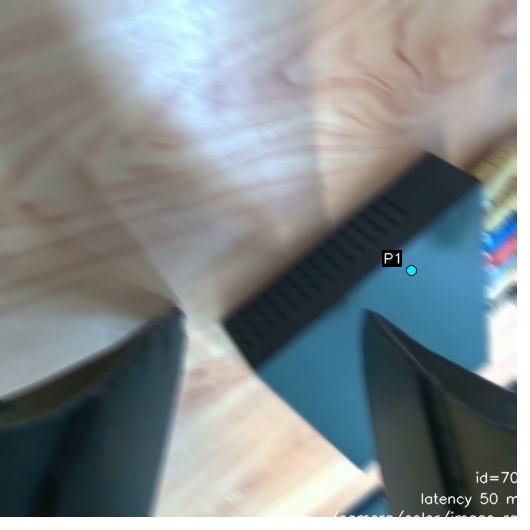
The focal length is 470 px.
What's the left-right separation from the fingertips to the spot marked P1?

right 5.1cm

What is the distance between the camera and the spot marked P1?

roughly 16.8cm

